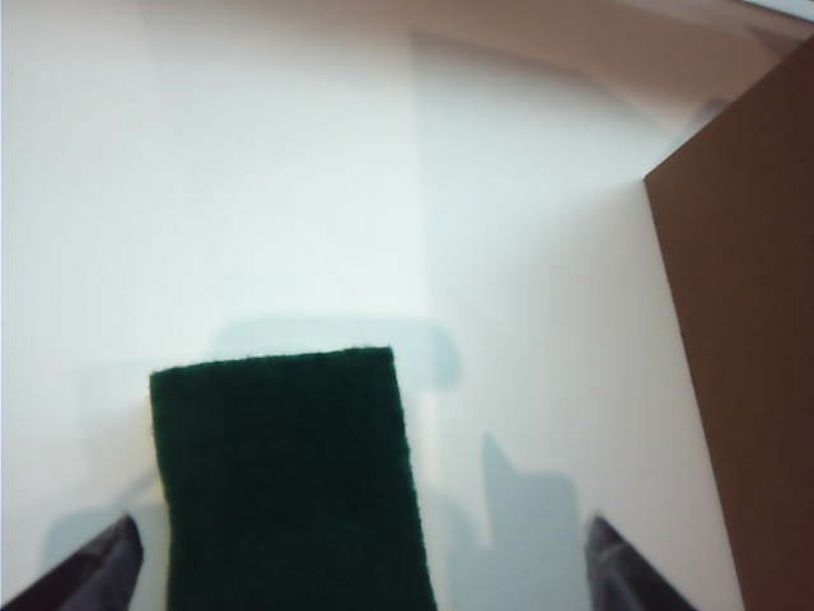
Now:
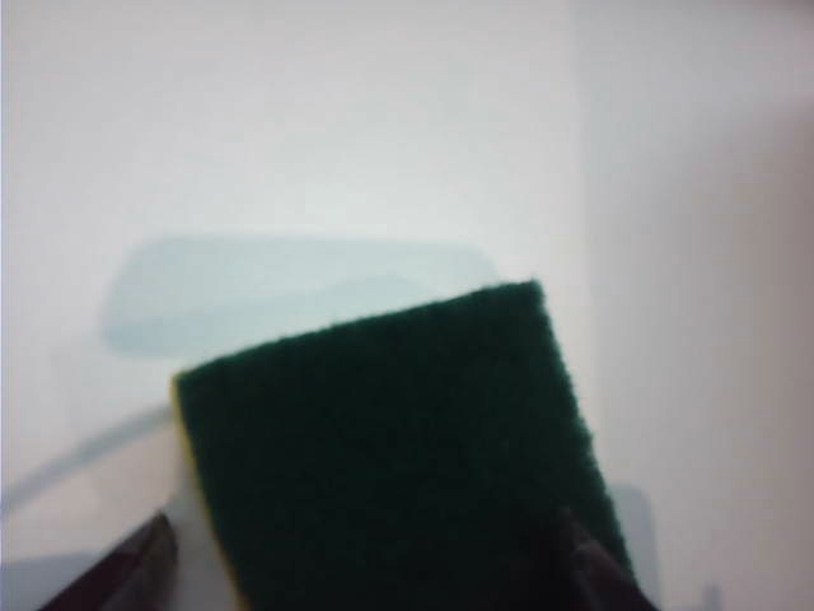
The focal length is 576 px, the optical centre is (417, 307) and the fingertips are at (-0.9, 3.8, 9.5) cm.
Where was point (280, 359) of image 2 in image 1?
[212, 373]
